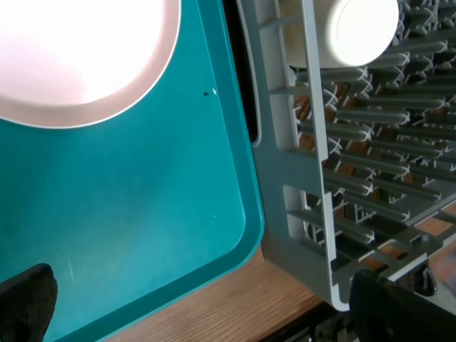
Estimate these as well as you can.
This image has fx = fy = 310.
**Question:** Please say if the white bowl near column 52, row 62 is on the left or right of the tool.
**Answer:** Left, that's it.

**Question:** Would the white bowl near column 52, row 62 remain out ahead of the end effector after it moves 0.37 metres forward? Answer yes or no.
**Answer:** no

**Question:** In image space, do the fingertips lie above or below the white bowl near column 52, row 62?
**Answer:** In the 2D image, the fingertips are below the white bowl near column 52, row 62.

